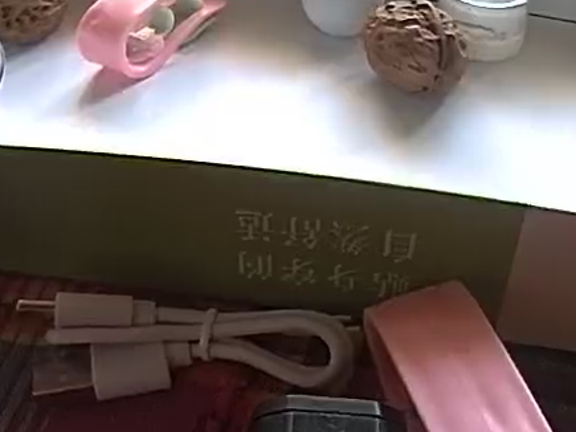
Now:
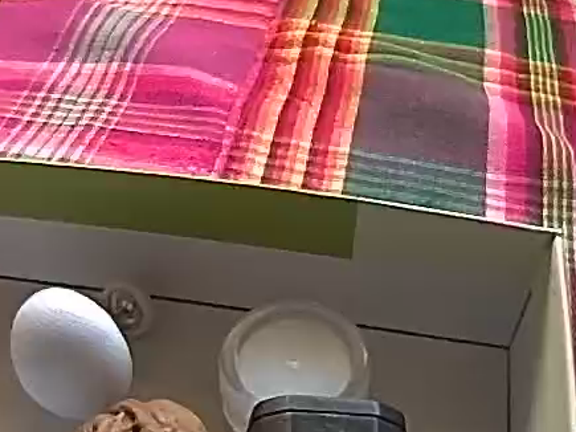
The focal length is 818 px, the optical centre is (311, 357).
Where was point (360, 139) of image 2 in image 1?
out of view
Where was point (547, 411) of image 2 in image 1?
out of view
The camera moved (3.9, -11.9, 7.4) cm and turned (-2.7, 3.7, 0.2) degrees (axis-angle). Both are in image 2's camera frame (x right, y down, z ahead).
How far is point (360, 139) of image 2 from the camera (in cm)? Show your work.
Same point in image 1: out of view, so can't triangulate
Depth by eye ~ 21.3 cm
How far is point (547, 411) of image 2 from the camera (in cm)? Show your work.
Same point in image 1: out of view, so can't triangulate
Depth by eye ~ 13.3 cm
